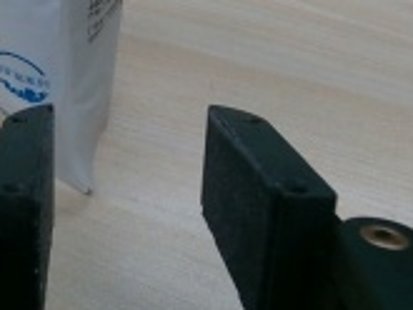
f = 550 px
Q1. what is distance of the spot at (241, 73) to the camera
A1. About 22.0 centimetres.

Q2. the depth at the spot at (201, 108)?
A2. About 20.5 centimetres.

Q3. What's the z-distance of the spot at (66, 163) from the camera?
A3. About 16.4 centimetres.

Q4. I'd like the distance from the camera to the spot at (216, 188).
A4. About 10.1 centimetres.

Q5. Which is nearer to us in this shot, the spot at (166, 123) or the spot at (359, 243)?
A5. The spot at (359, 243).

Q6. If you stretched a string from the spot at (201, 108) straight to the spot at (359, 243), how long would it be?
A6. About 13.4 centimetres.

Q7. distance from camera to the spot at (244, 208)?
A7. About 8.9 centimetres.

